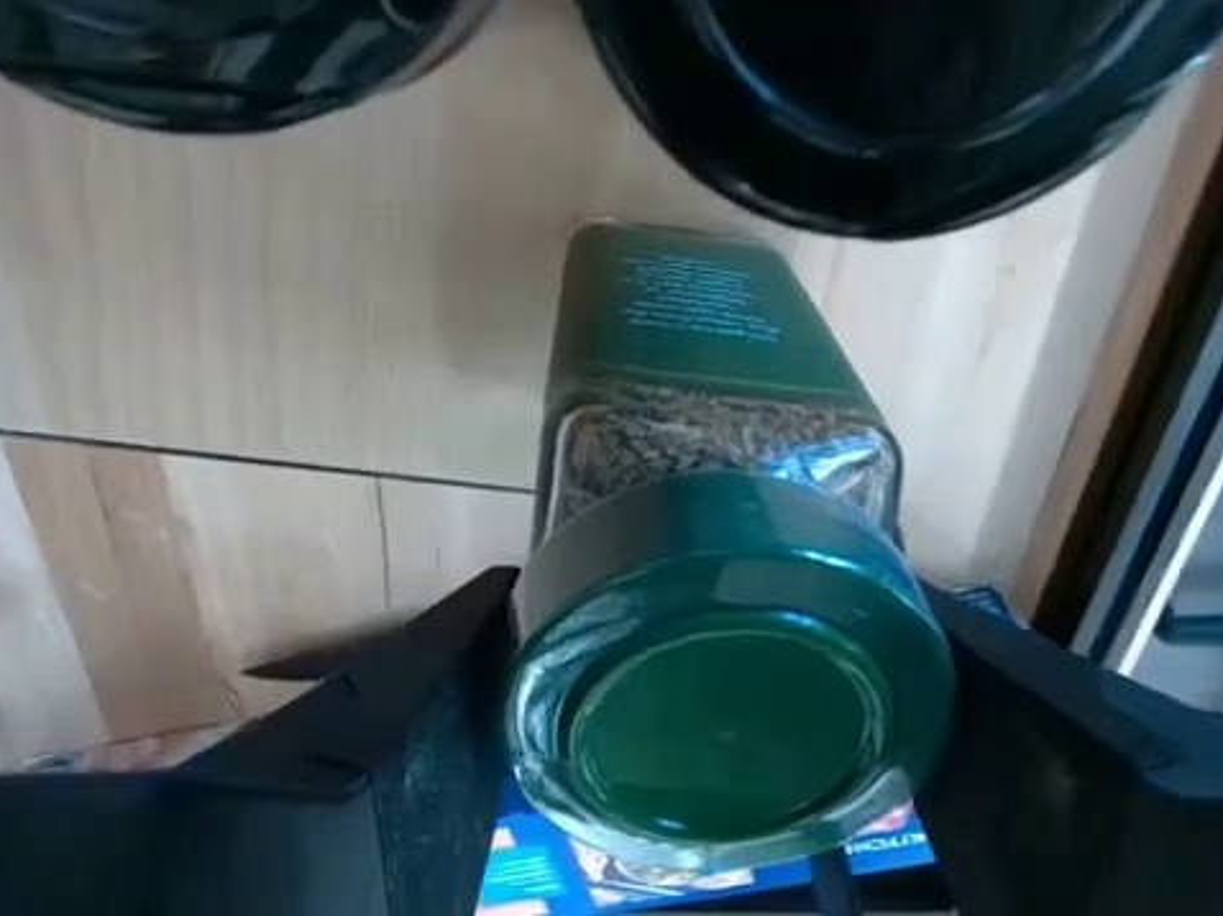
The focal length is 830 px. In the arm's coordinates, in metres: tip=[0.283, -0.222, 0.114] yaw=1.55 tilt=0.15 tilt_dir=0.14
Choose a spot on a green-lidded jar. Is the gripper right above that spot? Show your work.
Green-lidded jar: pixel (722, 689)
Going straight down, the gripper lands at: (702, 601)
Offset right in the picture ≈ -0.001 m
Offset up in the picture ≈ 0.015 m, ignoring height (the point only appears below the landing spot because of the viewpoint)
Picture right, in the arm's axes = (cos(yaw), sin(yaw)) = (cos(1.55), sin(1.55)) = (0.021, 1.000)
Picture up, in the arm's axes = (-sin(yaw), cos(yaw)) = (-1.000, 0.021)
Move = offset right * picture right + offset up * picture up = -0.001 * (0.021, 1.000) + 0.015 * (-1.000, 0.021) = (-0.015, -0.001) m
Goal = tip + move = (0.283, -0.222) + (-0.015, -0.001) = (0.268, -0.223) m
Length of the move = sqrt((-0.015)^2 + (-0.001)^2) = 0.015 m
Lined up (within 0.02 m)? 0.015 < 0.02, so yes
